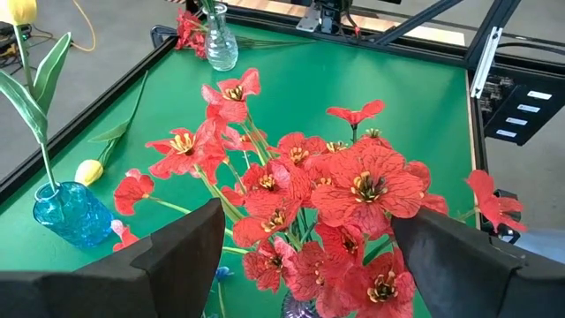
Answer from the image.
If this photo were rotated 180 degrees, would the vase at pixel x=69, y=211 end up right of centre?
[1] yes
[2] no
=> 1
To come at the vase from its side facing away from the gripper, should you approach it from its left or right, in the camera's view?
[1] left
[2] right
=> 1
